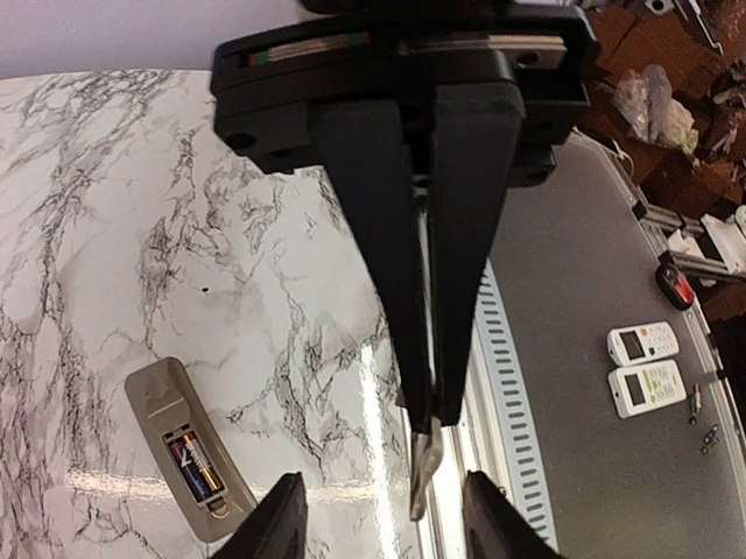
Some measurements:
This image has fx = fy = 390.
The gripper needs to line up with the purple-labelled battery; what side-to-side move does that take?
Answer:
12.5 cm left
Would the gripper still be short of the purple-labelled battery after advancing 10 cm in the direction it points?
Answer:
no
